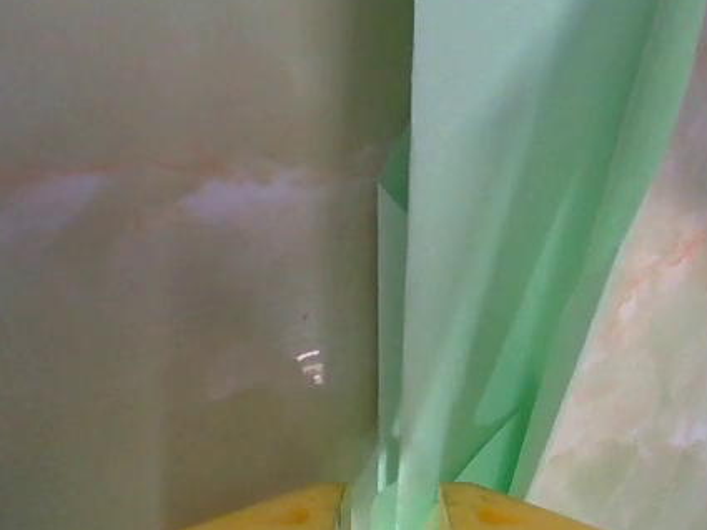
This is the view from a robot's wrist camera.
please estimate depth for the spot at 536,306 -> Depth: 12 cm.
please estimate depth for the spot at 704,75 -> Depth: 13 cm.
please estimate depth for the spot at 130,497 -> Depth: 8 cm.
please estimate depth for the spot at 67,152 -> Depth: 7 cm.
